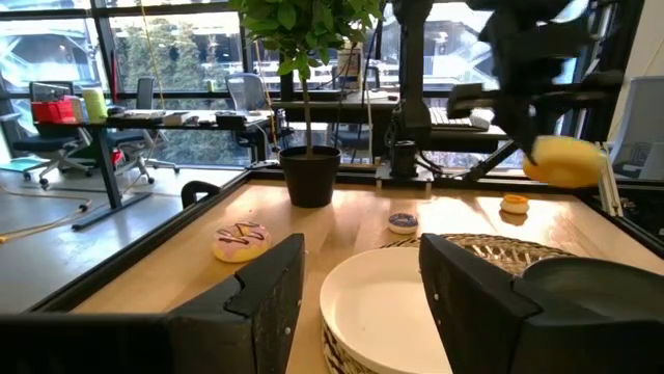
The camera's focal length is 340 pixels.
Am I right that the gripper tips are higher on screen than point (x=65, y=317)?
Yes.
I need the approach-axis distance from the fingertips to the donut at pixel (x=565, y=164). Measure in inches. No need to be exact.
Approx. 9 inches.
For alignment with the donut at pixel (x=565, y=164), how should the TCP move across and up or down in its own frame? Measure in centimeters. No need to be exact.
Right by 23 centimeters, down by 4 centimeters.
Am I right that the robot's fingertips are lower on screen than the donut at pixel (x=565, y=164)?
Yes.
